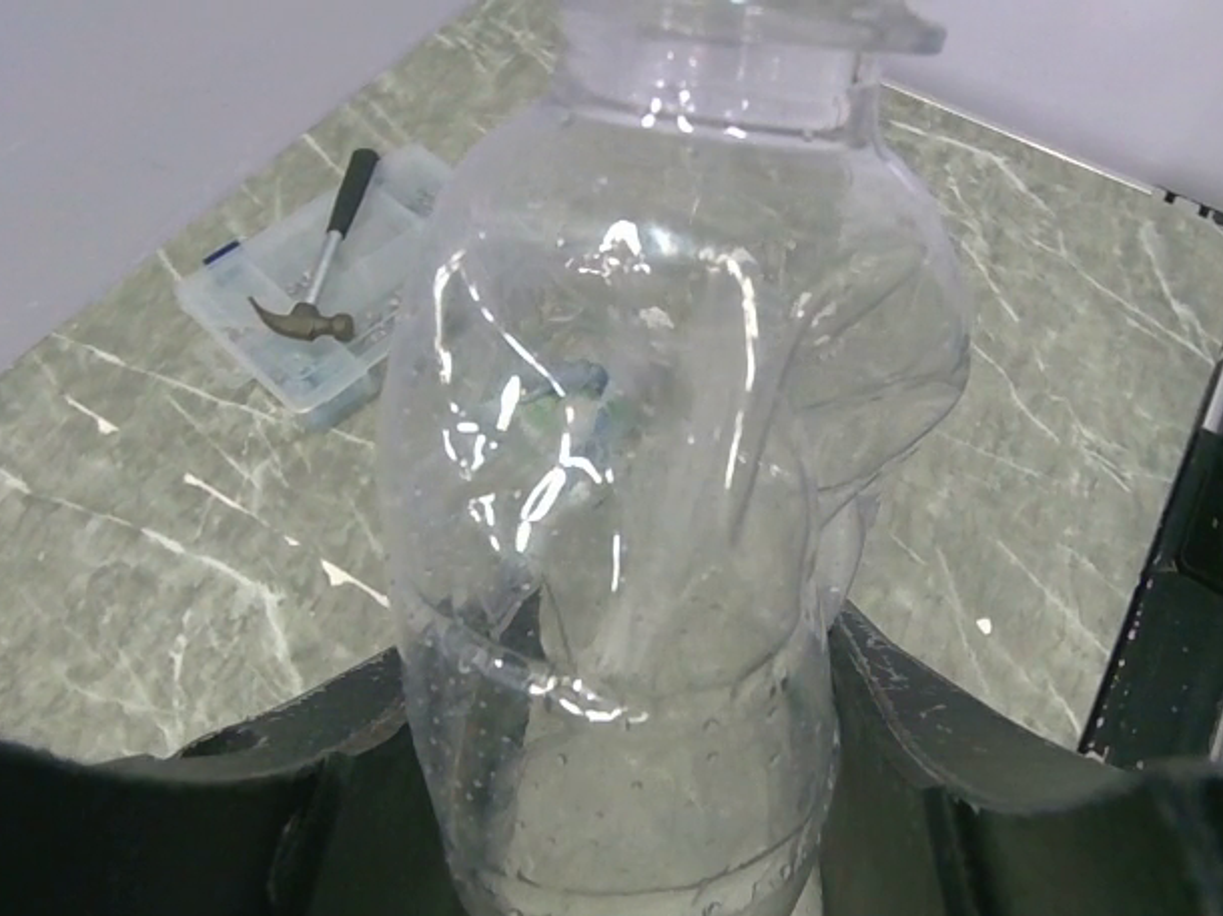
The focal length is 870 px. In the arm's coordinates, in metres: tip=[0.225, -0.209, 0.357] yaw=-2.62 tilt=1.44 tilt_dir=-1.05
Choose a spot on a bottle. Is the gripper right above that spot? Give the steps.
Bottle: at (598, 732)
Spot straight below the gripper: (670, 873)
Offset right in the image ≈ -0.005 m
Offset up in the image ≈ -0.043 m (measured parallel to the ground, though from here the point appears above the landing spot)
Image right, in the arm's axes = (cos(yaw), sin(yaw)) = (cos(-2.62), sin(-2.62)) = (-0.867, -0.498)
Image up, in the arm's axes = (-sin(yaw), cos(yaw)) = (0.498, -0.867)
Move = offset right × image right + offset up × image up = -0.005 × (-0.867, -0.498) + (-0.043) × (0.498, -0.867) = (-0.017, 0.040) m
Goal = tip + move = (0.225, -0.209) + (-0.017, 0.040) = (0.208, -0.169) m
Distance to move = √((-0.017)² + 0.040²) = 0.043 m
Lined up (within 0.02 m)? 0.043 ≥ 0.02, so no
